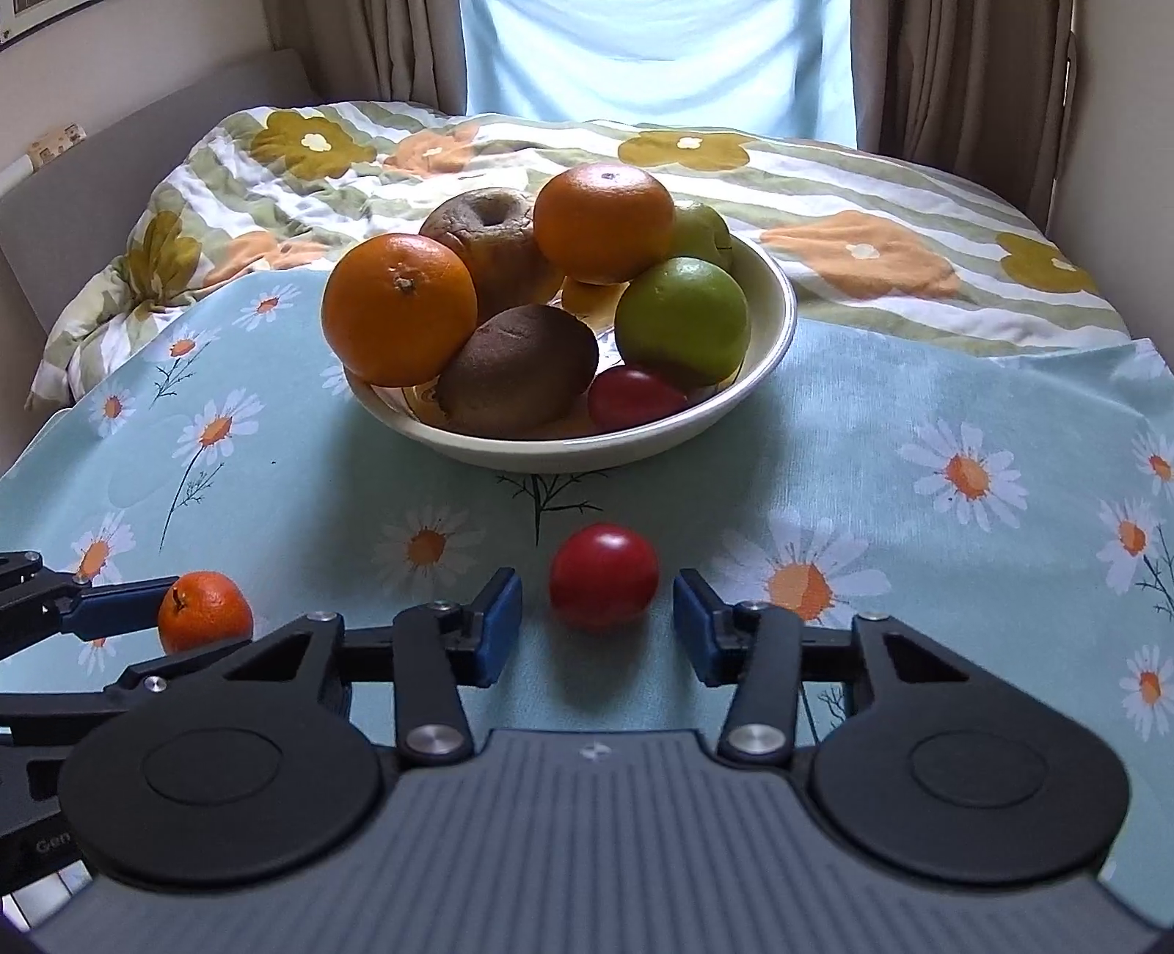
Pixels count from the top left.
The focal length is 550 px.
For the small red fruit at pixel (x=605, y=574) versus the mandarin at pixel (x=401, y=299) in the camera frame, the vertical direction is down.
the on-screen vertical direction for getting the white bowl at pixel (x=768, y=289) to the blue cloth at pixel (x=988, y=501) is down
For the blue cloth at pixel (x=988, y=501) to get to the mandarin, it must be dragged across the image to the left.
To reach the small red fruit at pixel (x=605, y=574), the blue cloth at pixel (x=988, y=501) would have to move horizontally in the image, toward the left.
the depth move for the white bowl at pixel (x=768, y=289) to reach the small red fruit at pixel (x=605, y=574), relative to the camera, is closer
